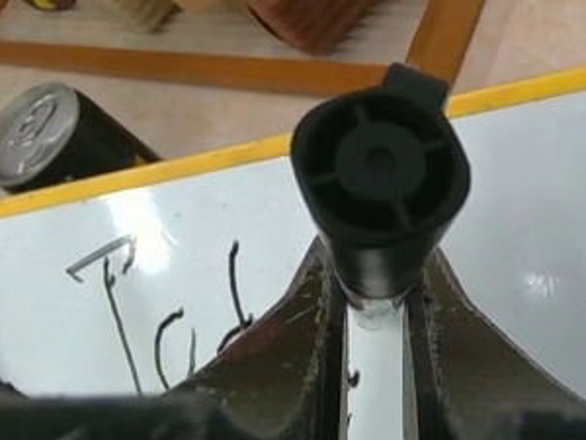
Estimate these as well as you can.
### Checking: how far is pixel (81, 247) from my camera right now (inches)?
approx. 10 inches

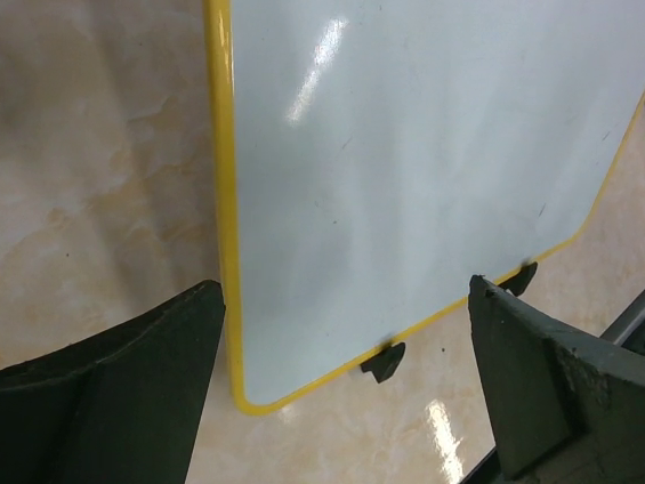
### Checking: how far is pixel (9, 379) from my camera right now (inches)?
approx. 3 inches

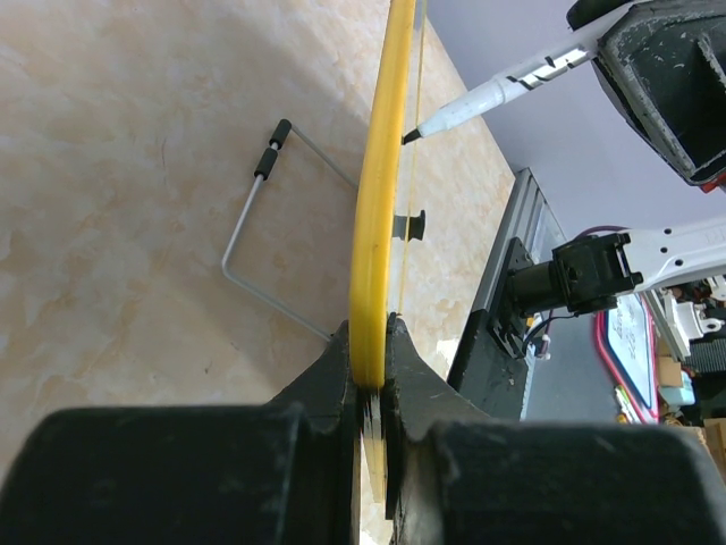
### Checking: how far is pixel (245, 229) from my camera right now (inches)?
approx. 12 inches

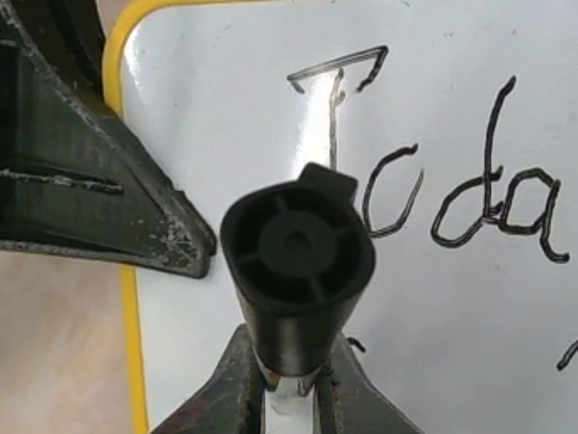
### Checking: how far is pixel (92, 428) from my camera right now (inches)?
approx. 14 inches

